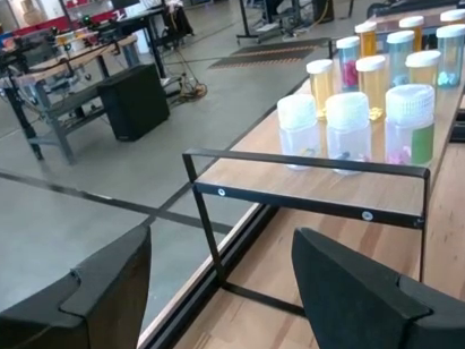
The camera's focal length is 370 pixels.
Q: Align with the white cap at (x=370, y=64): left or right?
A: Going by the photo, right.
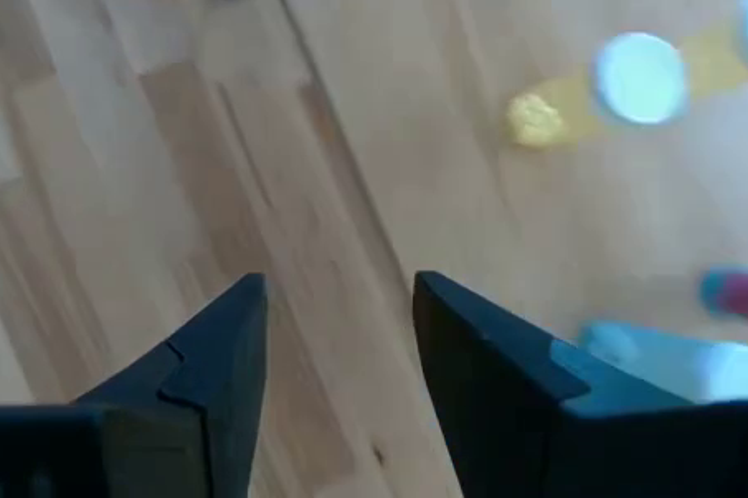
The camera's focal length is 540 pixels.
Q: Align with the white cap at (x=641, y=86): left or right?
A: Going by the photo, right.
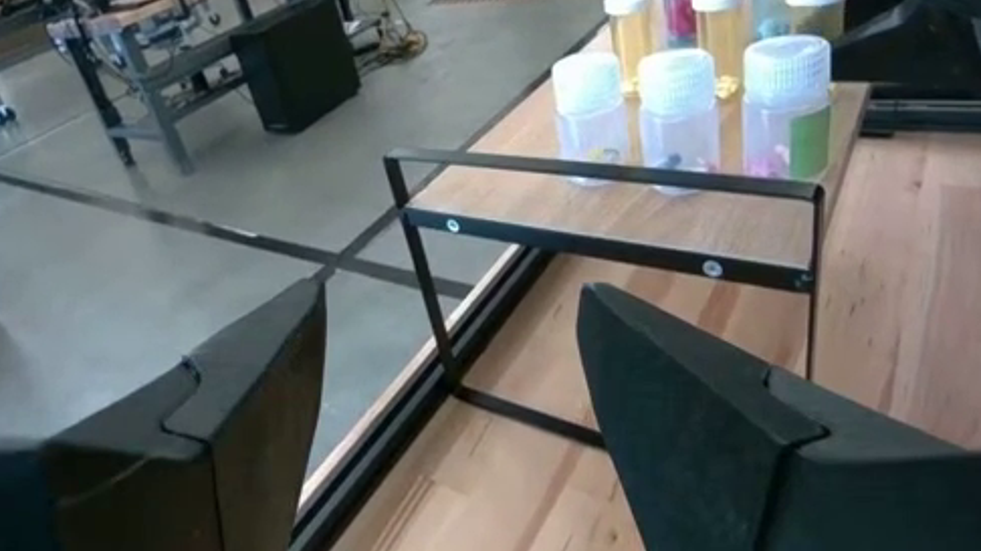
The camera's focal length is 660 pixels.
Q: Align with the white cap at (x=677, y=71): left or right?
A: Going by the photo, right.
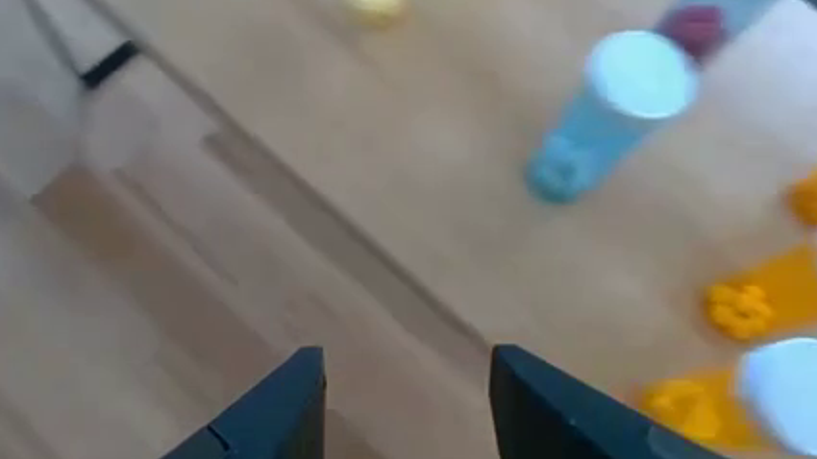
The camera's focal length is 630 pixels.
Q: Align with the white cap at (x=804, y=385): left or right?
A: Going by the photo, right.
